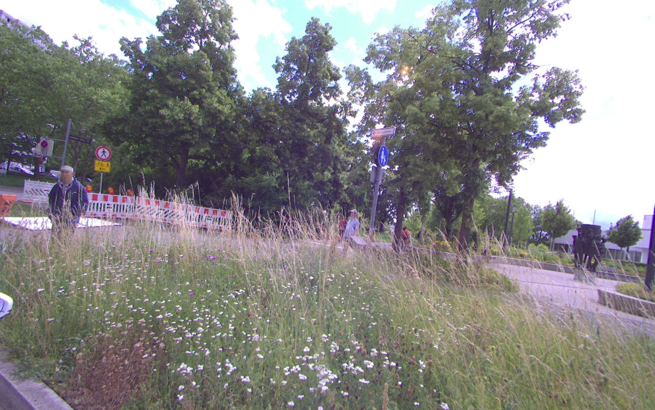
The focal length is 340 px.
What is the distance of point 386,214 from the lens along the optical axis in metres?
50.5

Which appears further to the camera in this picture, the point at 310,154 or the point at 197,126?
the point at 310,154

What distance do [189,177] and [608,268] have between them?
30.5 metres

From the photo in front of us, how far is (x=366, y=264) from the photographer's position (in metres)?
5.54

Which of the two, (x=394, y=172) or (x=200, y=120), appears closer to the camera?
(x=394, y=172)

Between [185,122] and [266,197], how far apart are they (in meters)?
6.24

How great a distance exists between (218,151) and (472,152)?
11.9 m

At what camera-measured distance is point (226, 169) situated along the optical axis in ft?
66.6

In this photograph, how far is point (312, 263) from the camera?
18.0ft

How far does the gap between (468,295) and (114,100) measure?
20.3m

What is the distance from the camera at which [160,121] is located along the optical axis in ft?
51.8

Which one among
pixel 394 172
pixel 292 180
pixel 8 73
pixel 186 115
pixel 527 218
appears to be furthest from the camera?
pixel 527 218

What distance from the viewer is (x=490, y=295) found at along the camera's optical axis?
14.9 feet

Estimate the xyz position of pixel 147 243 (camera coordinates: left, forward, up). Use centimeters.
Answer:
(272, 505, -42)

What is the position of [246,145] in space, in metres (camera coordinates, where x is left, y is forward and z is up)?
(4.38, 17.87, 3.50)

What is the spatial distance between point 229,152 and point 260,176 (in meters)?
1.93

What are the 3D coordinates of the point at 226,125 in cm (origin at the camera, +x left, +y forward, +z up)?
(529, 1738, 438)

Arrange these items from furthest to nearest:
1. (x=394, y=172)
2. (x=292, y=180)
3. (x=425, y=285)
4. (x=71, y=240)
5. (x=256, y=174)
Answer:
(x=292, y=180) > (x=256, y=174) > (x=394, y=172) > (x=425, y=285) > (x=71, y=240)

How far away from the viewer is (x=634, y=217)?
104 ft

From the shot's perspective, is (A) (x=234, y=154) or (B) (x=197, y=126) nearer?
(B) (x=197, y=126)

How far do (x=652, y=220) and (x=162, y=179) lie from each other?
67.7 ft

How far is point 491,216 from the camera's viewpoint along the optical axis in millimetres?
75782

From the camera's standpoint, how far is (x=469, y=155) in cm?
1156
